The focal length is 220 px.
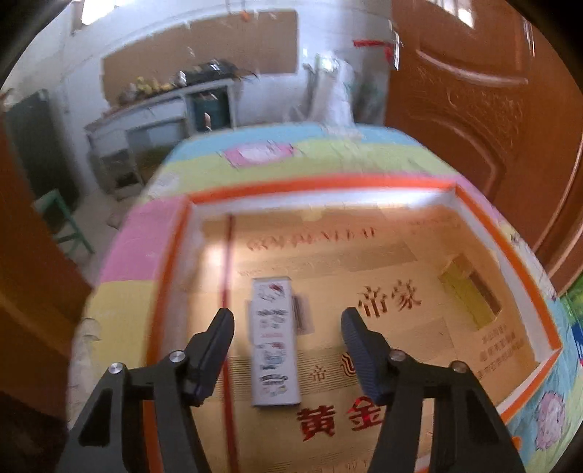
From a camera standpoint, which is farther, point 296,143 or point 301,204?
point 296,143

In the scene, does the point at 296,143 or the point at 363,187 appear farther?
the point at 296,143

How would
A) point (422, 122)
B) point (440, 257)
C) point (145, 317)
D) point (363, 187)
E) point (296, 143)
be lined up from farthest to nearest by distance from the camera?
1. point (422, 122)
2. point (296, 143)
3. point (363, 187)
4. point (440, 257)
5. point (145, 317)

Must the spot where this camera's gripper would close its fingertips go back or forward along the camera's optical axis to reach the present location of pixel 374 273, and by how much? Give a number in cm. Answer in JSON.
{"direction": "forward", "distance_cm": 2.6}

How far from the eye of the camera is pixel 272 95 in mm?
1515

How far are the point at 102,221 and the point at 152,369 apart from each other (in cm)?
193.3

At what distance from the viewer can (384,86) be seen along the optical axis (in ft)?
3.366

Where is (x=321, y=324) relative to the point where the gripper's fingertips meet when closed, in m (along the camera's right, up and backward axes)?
(0.020, -0.008, -0.001)

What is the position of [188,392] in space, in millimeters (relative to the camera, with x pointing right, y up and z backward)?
(-35, -48, -61)

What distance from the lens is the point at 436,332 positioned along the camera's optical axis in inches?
4.77

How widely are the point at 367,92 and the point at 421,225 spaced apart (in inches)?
58.69

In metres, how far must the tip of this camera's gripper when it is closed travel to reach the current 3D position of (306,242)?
0.067

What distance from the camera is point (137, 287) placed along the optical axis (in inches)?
5.94

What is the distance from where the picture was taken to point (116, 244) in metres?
0.187

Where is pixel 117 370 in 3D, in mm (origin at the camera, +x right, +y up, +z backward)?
(-66, -45, -58)

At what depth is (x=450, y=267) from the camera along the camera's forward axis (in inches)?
5.46

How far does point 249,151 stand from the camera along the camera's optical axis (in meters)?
0.328

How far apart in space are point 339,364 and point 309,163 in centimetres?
25.5

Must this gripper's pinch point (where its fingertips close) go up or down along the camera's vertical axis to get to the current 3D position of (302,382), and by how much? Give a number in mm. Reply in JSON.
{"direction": "down", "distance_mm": 36}

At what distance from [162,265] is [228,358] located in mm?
73

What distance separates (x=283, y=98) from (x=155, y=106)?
1.037m

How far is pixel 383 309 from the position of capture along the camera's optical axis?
0.136 m

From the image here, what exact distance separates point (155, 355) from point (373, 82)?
167.4cm

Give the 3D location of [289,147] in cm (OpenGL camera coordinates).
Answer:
(0.0, 17.3, -33.3)

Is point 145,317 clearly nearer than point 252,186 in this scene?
Yes

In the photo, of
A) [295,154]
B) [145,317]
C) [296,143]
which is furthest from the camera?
[296,143]

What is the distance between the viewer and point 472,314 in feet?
0.405
